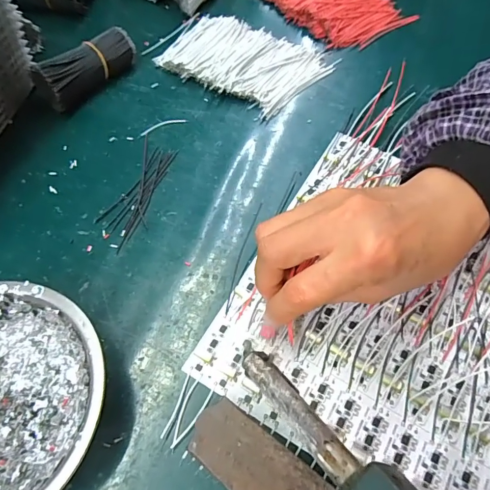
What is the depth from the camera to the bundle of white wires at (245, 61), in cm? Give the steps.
Opposite edges: (154, 59), (337, 61)
Physical span parallel to the image plane ≈ 17.3 cm
Span in pixels = √((337 - 154)² + (61 - 59)²) = 183 px
Focal length ≈ 390 px
Depth = focal length · physical span / span in pixels = 390 · 17.3 / 183 = 36.9 cm
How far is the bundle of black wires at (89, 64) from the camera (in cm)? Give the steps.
Opposite edges: (38, 92), (135, 45)
Physical span parallel to the image plane ≈ 9.4 cm
Span in pixels = √((135 - 38)² + (92 - 45)²) = 108 px
Depth = focal length · physical span / span in pixels = 390 · 9.4 / 108 = 33.9 cm
